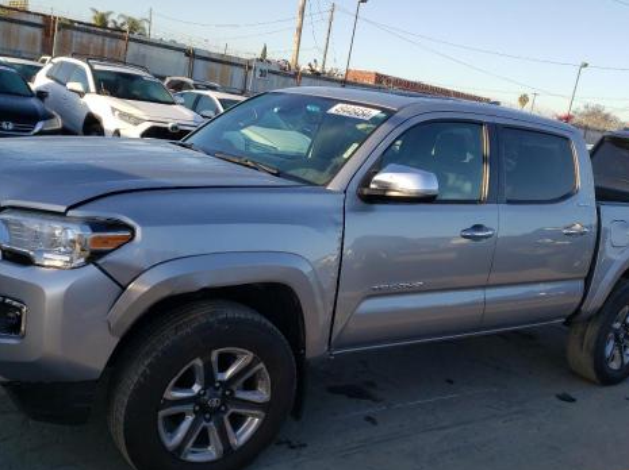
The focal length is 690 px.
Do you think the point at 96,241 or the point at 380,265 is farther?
the point at 380,265

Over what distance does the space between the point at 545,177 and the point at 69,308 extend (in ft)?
10.3

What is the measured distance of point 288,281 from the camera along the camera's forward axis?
3152mm

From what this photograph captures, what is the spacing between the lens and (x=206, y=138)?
14.3ft

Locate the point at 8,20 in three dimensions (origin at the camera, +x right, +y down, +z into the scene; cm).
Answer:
(-1075, -754, 2467)

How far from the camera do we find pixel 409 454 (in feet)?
12.3

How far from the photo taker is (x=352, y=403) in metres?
4.29

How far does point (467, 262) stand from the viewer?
3922 mm

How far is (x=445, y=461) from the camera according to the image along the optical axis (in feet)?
12.3

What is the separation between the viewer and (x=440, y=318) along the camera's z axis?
12.9 ft

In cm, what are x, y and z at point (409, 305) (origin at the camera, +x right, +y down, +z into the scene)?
(51, 38, 373)

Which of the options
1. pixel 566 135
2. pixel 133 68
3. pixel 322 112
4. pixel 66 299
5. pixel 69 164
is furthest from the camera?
pixel 133 68

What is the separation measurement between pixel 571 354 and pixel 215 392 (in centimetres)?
321

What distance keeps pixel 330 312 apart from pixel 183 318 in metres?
0.79

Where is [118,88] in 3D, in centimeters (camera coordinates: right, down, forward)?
(-318, -238, 1132)

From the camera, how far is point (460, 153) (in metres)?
4.08

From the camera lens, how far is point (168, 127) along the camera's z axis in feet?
33.7

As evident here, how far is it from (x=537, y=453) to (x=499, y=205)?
146cm

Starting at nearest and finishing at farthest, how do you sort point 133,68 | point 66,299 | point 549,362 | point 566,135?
point 66,299, point 566,135, point 549,362, point 133,68

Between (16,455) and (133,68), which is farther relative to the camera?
(133,68)

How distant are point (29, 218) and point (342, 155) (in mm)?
1606

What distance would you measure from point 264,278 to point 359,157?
0.89 meters
